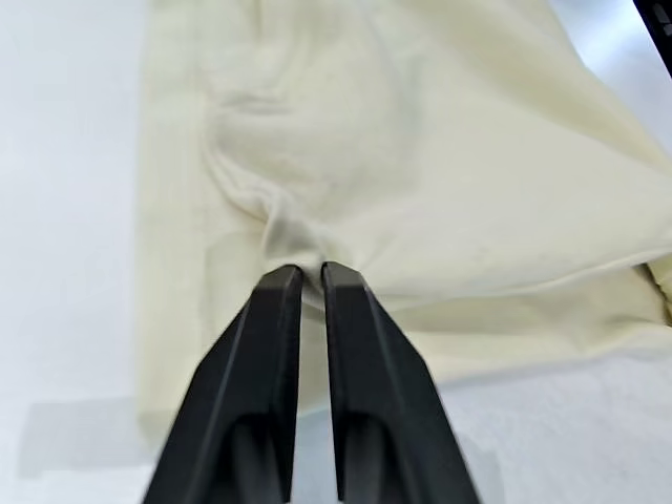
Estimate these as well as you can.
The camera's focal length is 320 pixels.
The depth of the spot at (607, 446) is 13.4 cm.
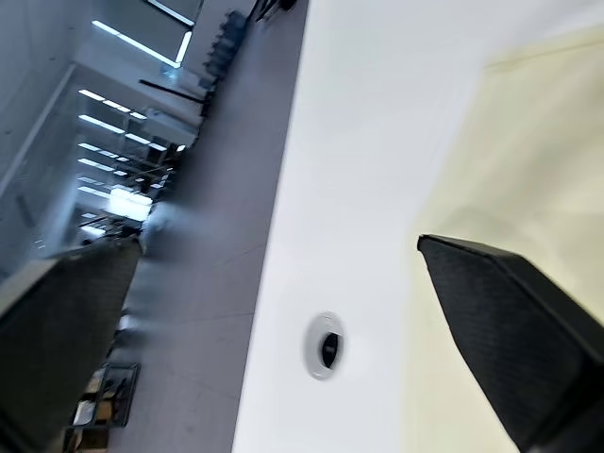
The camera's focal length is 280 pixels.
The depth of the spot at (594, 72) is 16.8 cm.
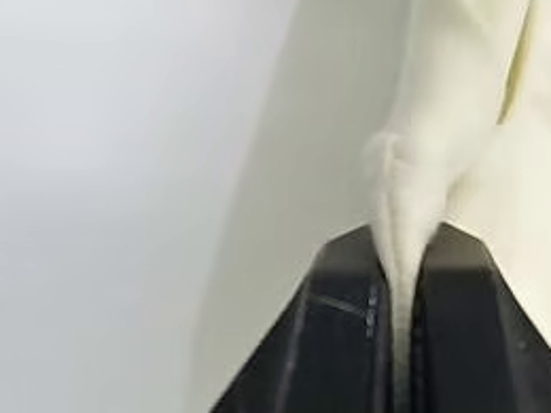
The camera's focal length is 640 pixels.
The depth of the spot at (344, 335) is 6.7 cm.
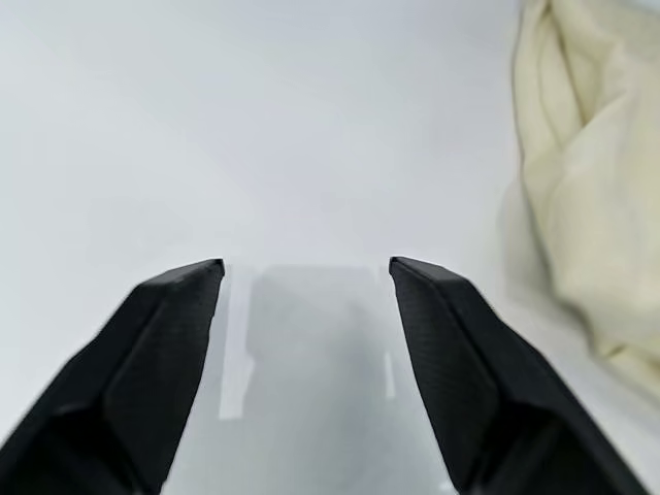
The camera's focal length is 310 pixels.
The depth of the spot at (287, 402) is 10.5 cm.
